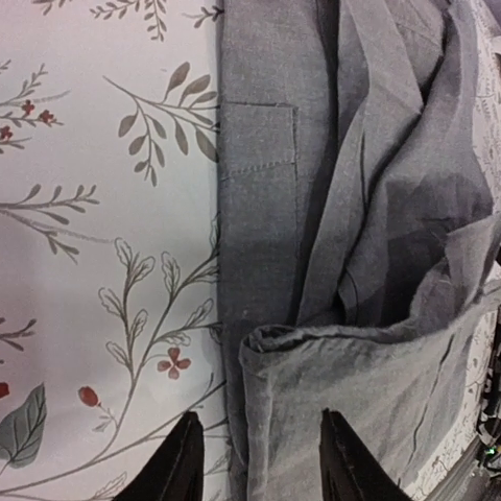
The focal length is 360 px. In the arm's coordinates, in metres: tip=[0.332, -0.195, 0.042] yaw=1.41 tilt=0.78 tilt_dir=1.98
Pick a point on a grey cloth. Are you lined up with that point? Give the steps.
Grey cloth: pixel (351, 174)
Where the gripper would land if lowered vertically: (192, 380)
Error right in the image ~ 0.069 m
Error up in the image ~ 0.079 m
Image right, in the arm's axes = (cos(yaw), sin(yaw)) = (cos(1.41), sin(1.41)) = (0.160, 0.987)
Image up, in the arm's axes = (-sin(yaw), cos(yaw)) = (-0.987, 0.160)
Move = error right * image right + error up * image up = 0.069 * (0.160, 0.987) + 0.079 * (-0.987, 0.160) = (-0.067, 0.081) m
Target = tip + move = (0.332, -0.195) + (-0.067, 0.081) = (0.265, -0.114) m
Distance to move = sqrt((-0.067)**2 + 0.081**2) = 0.105 m
Lined up (within 0.02 m)? 0.105 >= 0.02, so no
